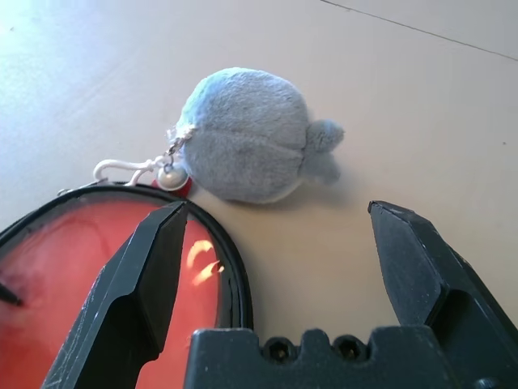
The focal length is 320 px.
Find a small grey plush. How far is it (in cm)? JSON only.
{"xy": [247, 146], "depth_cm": 17.0}
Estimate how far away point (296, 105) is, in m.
0.170
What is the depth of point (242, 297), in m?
0.172
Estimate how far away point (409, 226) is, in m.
0.092
